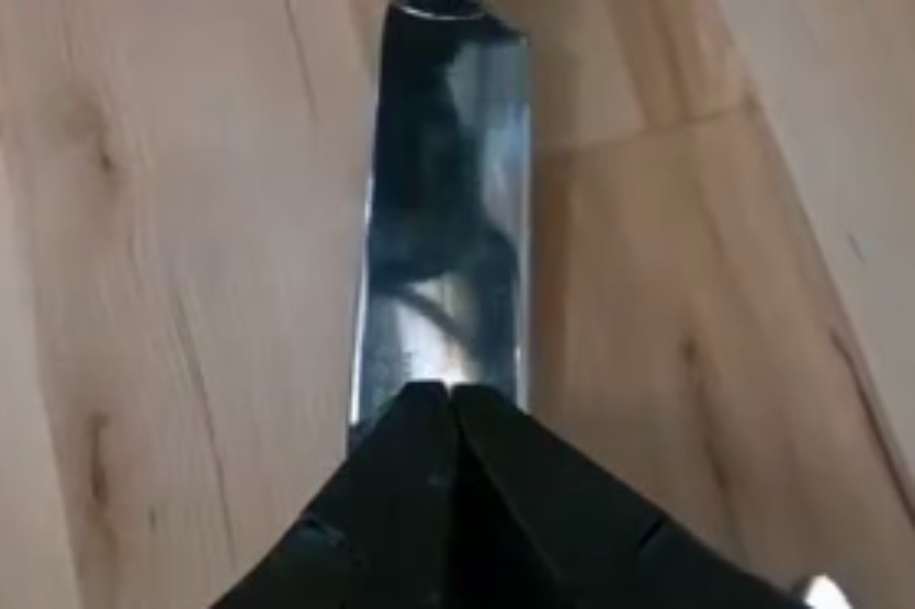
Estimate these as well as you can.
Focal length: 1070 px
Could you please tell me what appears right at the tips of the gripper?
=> A shiny, flat metal blade
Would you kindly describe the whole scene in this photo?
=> The photo looks down at a light wood-grain surface with darker streaks and knots. A shiny, flat silver blade runs from the top edge towards the middle, with dark and bright reflections on it. Two black gripper fingers come up from the bottom edge and meet at their tips over the blade's lower part.
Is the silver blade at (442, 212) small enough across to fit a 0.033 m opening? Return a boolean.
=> True
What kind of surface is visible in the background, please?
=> A light brown wood-grain surface
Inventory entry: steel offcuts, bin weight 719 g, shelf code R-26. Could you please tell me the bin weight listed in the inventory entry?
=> The listed bin weight is 719 g.
